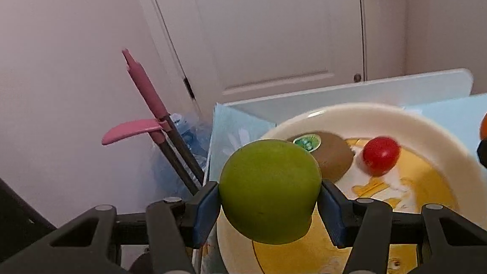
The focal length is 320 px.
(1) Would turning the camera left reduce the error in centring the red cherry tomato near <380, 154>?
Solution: no
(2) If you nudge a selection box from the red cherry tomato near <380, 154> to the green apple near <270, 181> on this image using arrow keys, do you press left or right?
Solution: left
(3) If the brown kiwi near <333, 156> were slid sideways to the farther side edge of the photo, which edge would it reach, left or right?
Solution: left
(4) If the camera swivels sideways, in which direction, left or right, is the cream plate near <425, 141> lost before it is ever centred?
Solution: left
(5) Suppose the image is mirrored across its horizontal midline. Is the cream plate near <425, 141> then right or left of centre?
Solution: right
